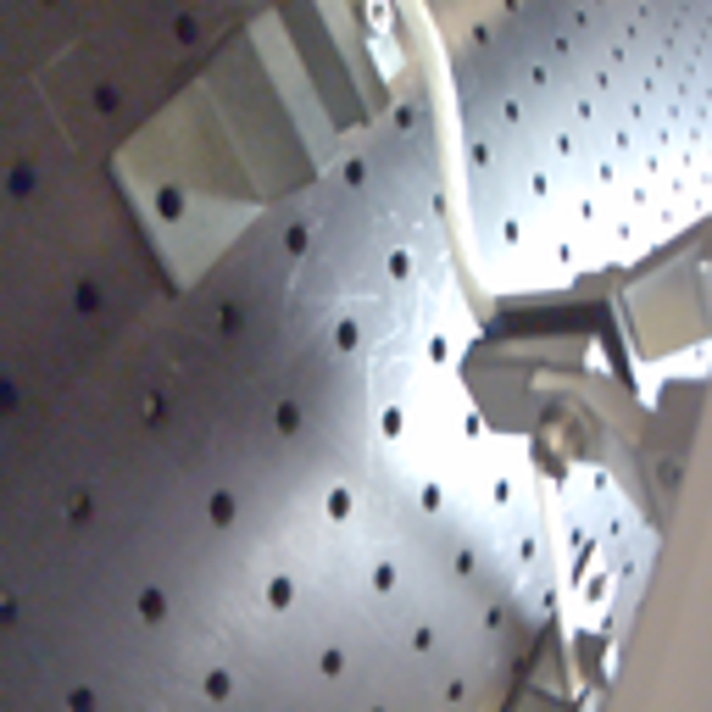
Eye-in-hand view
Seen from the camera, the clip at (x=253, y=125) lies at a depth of 12 cm.
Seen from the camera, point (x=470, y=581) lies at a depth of 19 cm.
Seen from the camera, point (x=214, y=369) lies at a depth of 13 cm.
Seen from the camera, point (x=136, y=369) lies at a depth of 12 cm.
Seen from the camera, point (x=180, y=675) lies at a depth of 13 cm.
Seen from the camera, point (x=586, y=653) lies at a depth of 20 cm.
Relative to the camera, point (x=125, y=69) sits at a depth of 12 cm.
